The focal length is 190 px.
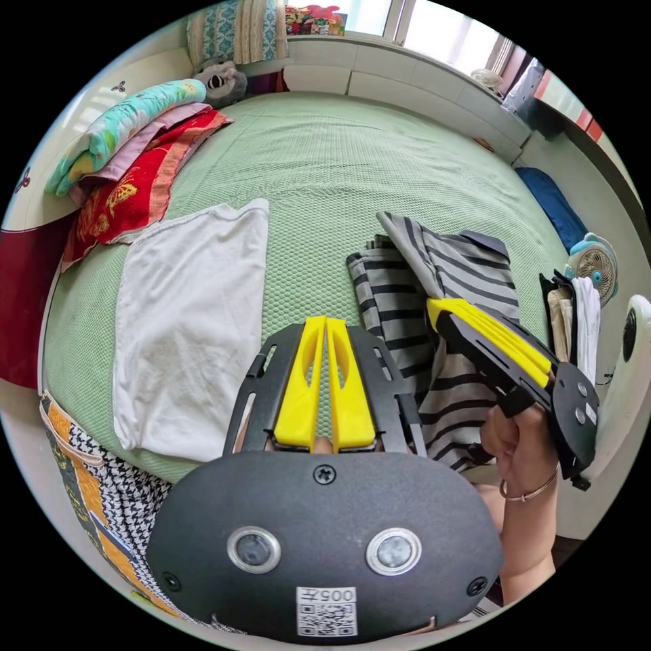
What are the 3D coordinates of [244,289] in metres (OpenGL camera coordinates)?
(-0.097, 0.048, -0.209)

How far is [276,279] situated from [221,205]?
17.6 cm

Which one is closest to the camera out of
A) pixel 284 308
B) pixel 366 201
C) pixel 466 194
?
pixel 284 308

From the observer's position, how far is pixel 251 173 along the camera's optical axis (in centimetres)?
29.5

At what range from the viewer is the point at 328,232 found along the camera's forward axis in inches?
10.21

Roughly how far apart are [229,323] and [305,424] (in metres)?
0.172

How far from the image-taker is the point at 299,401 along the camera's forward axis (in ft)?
0.243

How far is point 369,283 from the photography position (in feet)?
0.784

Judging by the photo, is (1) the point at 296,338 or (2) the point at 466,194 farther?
(2) the point at 466,194

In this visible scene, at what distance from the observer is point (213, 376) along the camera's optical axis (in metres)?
0.192

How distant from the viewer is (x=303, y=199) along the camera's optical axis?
0.274 m

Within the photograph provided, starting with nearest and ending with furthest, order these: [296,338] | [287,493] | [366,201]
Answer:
[287,493]
[296,338]
[366,201]

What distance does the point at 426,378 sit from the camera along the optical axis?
0.221m

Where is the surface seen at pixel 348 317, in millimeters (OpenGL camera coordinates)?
(27, 17, -234)

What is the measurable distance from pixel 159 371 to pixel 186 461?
13.2 centimetres

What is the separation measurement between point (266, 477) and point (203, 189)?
47.7 centimetres

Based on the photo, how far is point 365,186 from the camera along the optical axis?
0.966ft

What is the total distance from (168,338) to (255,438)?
209 mm

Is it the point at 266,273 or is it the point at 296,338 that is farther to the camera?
the point at 266,273

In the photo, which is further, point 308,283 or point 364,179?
point 364,179

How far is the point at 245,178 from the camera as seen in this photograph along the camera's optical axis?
0.291 m

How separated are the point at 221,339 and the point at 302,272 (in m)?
0.129

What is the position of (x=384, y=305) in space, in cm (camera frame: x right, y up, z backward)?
(7.3, 3.2, -23.7)
